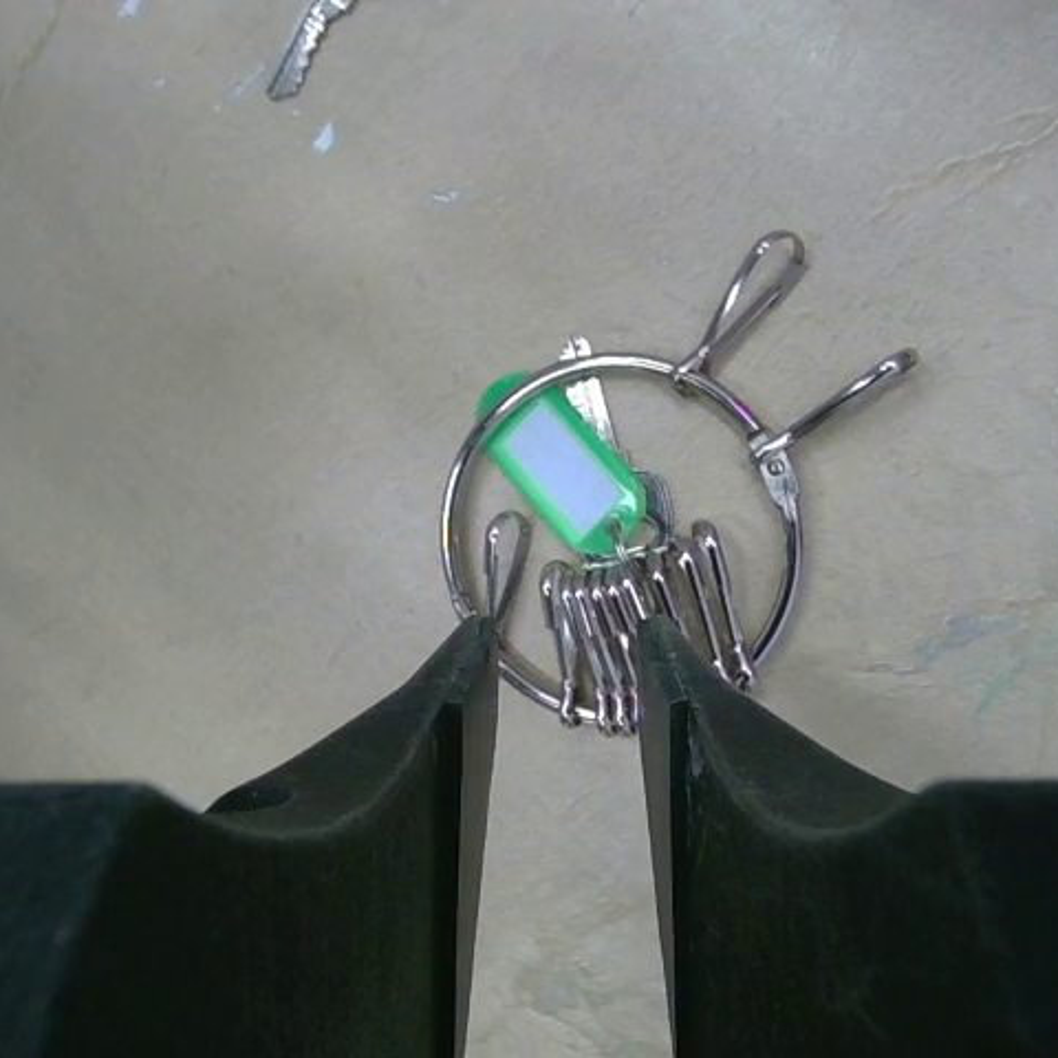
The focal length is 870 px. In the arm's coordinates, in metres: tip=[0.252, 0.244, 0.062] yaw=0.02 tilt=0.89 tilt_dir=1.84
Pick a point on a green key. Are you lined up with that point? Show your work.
Green key: at (580, 486)
Spot straight below the gripper: (631, 602)
Offset right in the image ~ -0.011 m
Offset up in the image ~ 0.026 m
Image right, in the arm's axes = (cos(yaw), sin(yaw)) = (cos(0.02), sin(0.02)) = (1.000, 0.020)
Image up, in the arm's axes = (-sin(yaw), cos(yaw)) = (-0.020, 1.000)
Move = offset right * image right + offset up * image up = -0.011 * (1.000, 0.020) + 0.026 * (-0.020, 1.000) = (-0.012, 0.026) m
Target = tip + move = (0.252, 0.244) + (-0.012, 0.026) = (0.240, 0.270) m
Length of the move = sqrt((-0.012)**2 + 0.026**2) = 0.029 m
Lined up (within 0.02 m)? 0.029 >= 0.02, so no
